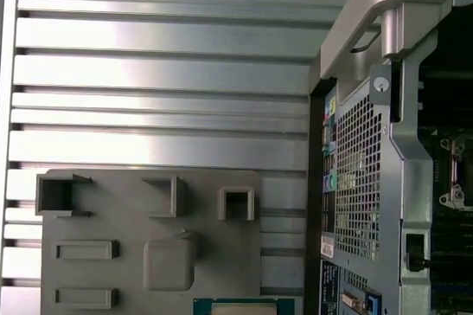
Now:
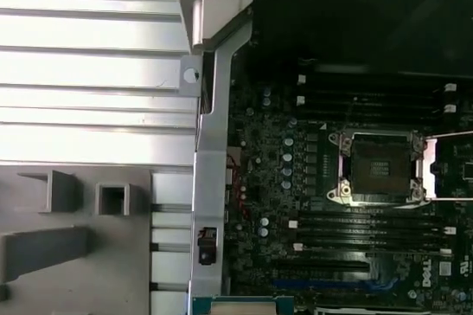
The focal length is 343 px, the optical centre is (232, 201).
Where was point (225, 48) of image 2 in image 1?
[412, 57]
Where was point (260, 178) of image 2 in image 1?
hidden
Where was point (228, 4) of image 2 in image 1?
[429, 14]
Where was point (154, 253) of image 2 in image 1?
[263, 258]
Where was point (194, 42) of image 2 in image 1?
[386, 52]
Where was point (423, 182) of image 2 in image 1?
out of view
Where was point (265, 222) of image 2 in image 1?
hidden
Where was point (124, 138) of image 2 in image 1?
[233, 142]
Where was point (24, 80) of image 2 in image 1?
[131, 85]
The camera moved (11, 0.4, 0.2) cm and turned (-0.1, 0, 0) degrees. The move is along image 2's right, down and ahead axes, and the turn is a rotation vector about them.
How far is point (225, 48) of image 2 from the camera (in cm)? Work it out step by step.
Match in image 1: (412, 57)
Lens distortion: small
Corrected for the turn = (412, 57) rotated by (0.1, 0, 0) degrees = (412, 56)
Disparity in x = 412 - 225 = 187 px
Pixels from centre = 412 - 232 = 180 px
Depth = (focal length * move right - pixels from centre * move ahead) / disparity = (343 * 11 - 180 * 0.2) / 187 = (3773 - 36) / 187 = 3737 / 187 = 20.0 cm
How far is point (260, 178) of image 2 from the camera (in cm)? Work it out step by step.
Match in image 1: hidden, so can't triangulate
Depth ~ 32.9 cm
